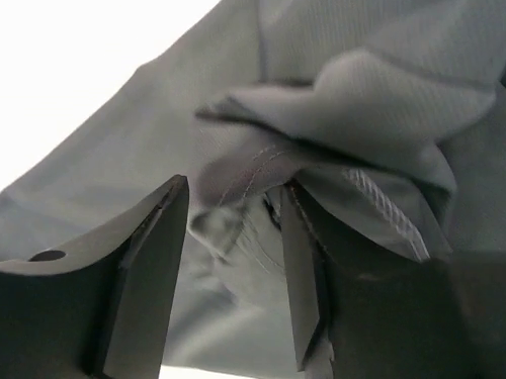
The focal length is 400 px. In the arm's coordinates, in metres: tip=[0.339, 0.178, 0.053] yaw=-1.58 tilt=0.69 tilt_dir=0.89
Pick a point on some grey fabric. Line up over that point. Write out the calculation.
Grey fabric: at (380, 65)
Going straight down, the gripper lands at: (244, 178)
Offset right in the picture ≈ 0.050 m
Offset up in the picture ≈ 0.059 m
Picture right, in the arm's axes = (cos(yaw), sin(yaw)) = (cos(-1.58), sin(-1.58)) = (-0.009, -1.000)
Picture up, in the arm's axes = (-sin(yaw), cos(yaw)) = (1.000, -0.009)
Move = offset right · picture right + offset up · picture up = 0.050 · (-0.009, -1.000) + 0.059 · (1.000, -0.009) = (0.059, -0.051) m
Goal = tip + move = (0.339, 0.178) + (0.059, -0.051) = (0.398, 0.127) m
Distance to move = √(0.059² + (-0.051)²) = 0.078 m
Lined up before moving (within 0.02 m)? 0.078 ≥ 0.02, so no
